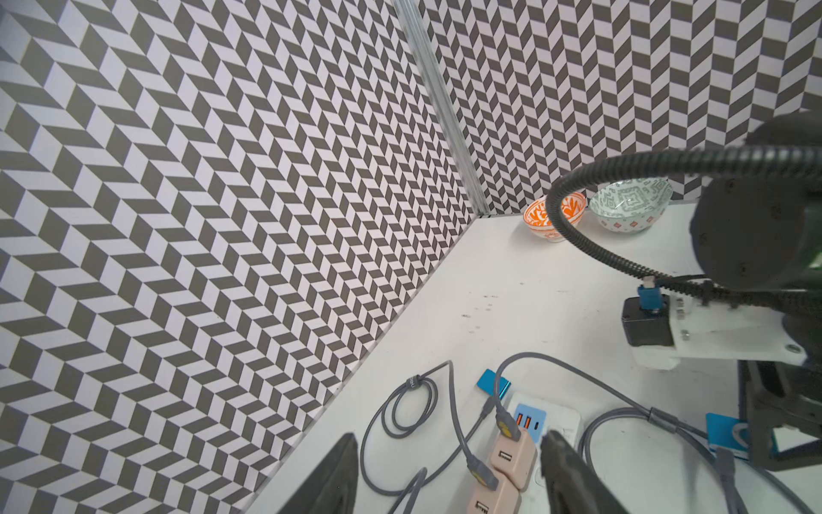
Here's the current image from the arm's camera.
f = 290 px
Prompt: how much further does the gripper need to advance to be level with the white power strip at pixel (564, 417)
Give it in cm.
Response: 15.0 cm

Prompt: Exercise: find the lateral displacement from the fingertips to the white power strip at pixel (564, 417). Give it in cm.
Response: 13.7 cm right

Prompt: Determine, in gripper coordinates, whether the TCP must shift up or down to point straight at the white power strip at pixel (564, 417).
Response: down

